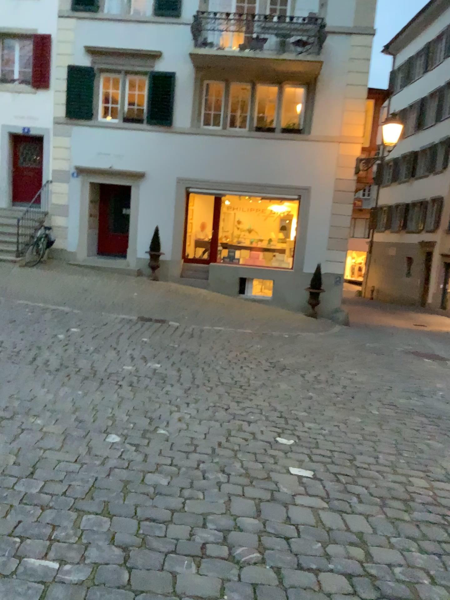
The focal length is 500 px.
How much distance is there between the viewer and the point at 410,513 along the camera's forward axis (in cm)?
282

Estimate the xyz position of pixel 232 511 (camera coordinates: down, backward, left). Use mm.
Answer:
(1101, -2531, -40)

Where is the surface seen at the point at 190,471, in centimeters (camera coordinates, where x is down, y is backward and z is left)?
(103, -291, 20)

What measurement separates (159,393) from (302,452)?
1.41 metres

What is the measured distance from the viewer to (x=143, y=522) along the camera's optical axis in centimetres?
231

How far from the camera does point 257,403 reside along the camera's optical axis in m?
4.51

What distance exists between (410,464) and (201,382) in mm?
2063

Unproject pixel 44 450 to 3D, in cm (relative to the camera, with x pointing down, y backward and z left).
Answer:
(90, -287, 103)

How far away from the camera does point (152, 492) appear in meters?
2.59

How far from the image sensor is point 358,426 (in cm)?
426

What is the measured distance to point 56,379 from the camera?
4.18m

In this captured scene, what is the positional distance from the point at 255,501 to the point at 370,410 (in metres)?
2.47

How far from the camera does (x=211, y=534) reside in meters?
2.30

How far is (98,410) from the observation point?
3.66 m

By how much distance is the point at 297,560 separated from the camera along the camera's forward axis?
2.21 metres

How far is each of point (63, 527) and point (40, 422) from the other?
1.20m
